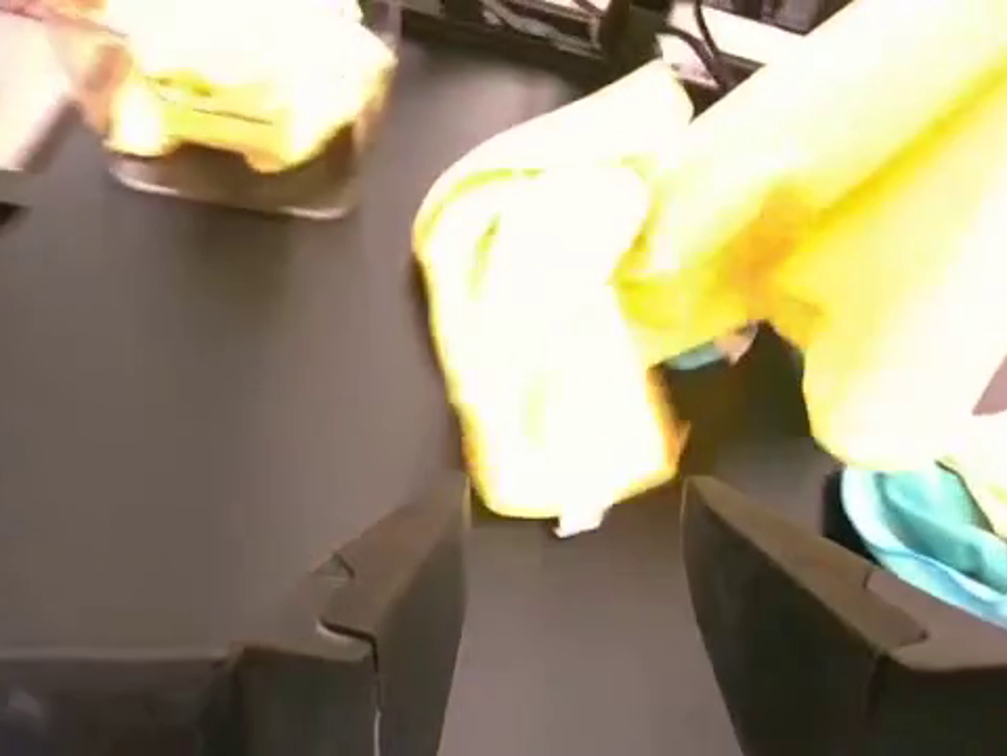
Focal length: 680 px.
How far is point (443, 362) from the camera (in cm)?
36.9
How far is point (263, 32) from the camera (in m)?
0.336
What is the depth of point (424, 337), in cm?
39.0
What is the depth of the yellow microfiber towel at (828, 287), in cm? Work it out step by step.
True span ~ 18.9 cm
Endpoints: (785, 57), (862, 464)
Apparent span = sqrt((862 - 785)**2 + (464 - 57)**2) = 414 px
Distance from the camera = focal length * true span / apparent span = 680 * 18.9 / 414 = 31.0 cm
